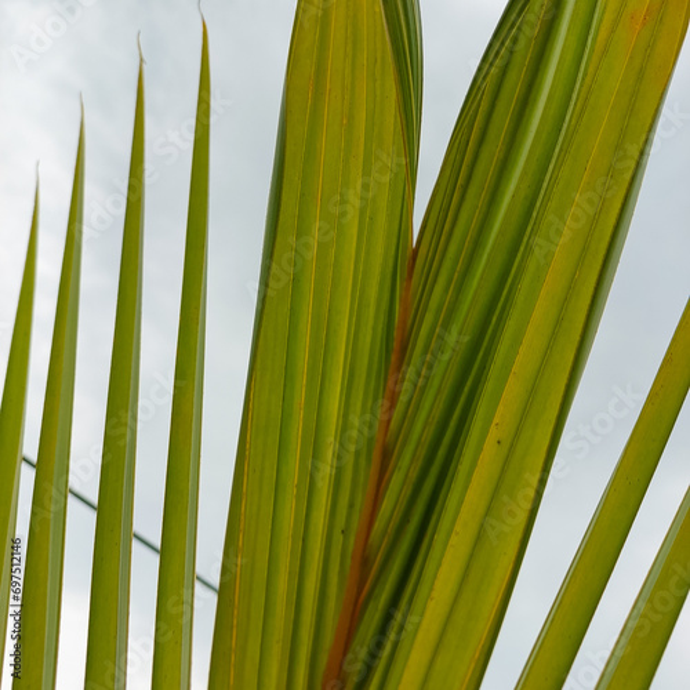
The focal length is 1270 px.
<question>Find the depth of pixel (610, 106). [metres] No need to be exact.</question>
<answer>roughly 1.98 metres</answer>
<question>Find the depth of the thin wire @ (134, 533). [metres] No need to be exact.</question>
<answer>roughly 2.39 metres</answer>
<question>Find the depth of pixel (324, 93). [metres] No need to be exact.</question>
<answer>roughly 2.23 metres</answer>
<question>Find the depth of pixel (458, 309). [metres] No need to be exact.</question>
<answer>roughly 2.05 metres</answer>
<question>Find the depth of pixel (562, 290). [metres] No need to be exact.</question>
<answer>roughly 1.92 metres</answer>
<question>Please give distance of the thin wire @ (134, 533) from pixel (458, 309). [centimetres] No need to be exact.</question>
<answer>roughly 79 centimetres</answer>
